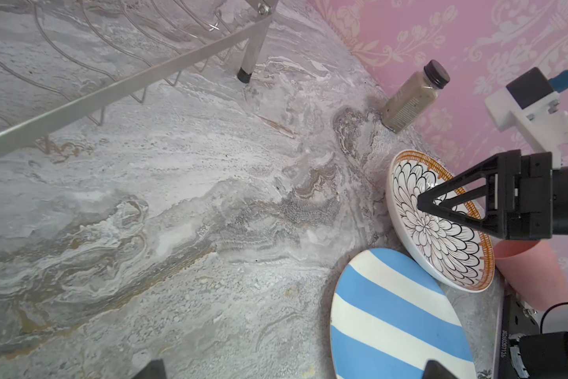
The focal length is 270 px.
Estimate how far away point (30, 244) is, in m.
0.167
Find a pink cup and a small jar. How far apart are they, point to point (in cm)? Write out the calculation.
Pink cup: pixel (528, 267), depth ≈ 40.7 cm
Small jar: pixel (415, 95), depth ≈ 42.1 cm
Difference in the image plane ≈ 30.3 cm
Depth difference = 42.1 − 40.7 = 1.4 cm
Total distance = √(difference in the image plane² + depth difference²) = √(30.3² + 1.4²) = 30.3 cm
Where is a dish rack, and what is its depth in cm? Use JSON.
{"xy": [163, 19], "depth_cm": 31.2}
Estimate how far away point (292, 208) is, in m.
0.288
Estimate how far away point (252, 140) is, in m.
0.300
